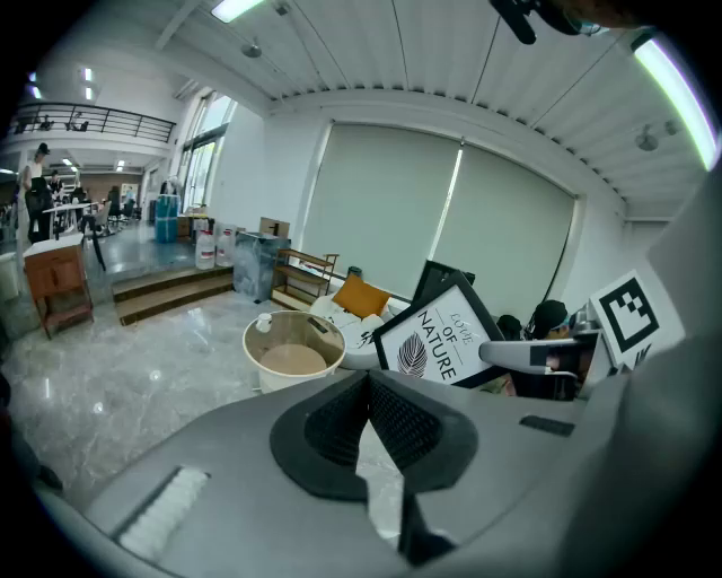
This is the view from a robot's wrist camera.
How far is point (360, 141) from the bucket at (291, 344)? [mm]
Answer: 2417 millimetres
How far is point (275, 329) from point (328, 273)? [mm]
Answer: 1392 millimetres
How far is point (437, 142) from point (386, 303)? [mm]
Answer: 1990 millimetres
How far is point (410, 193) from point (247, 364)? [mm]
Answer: 2306 millimetres
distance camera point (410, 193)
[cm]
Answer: 179.7 centimetres
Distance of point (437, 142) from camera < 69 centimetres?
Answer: Nope
